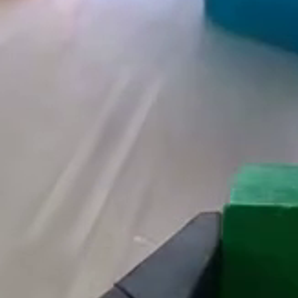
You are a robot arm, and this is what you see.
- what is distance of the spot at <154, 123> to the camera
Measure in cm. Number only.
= 37.5
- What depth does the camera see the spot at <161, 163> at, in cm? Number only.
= 35.3
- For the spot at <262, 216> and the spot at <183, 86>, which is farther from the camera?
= spot at <183, 86>
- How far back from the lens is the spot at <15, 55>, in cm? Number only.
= 40.7
